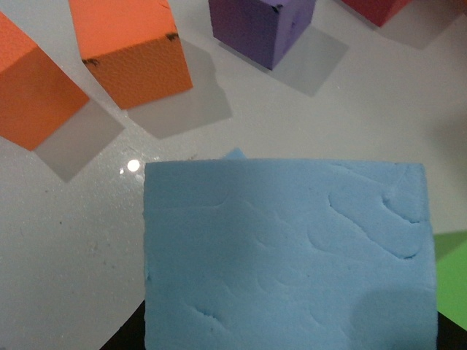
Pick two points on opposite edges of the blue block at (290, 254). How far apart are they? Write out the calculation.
Physical size ≈ 6.0 cm
Edge pixels: (145, 254), (433, 254)
Size in pixels = 433 - 145 = 288 px
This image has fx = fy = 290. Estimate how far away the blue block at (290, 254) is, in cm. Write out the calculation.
Depth = focal length · physical size / size in pixels = 290 · 6.0 / 288 = 6.0 cm
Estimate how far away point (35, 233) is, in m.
0.207
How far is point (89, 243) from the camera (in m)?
0.204
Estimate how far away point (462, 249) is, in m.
0.131
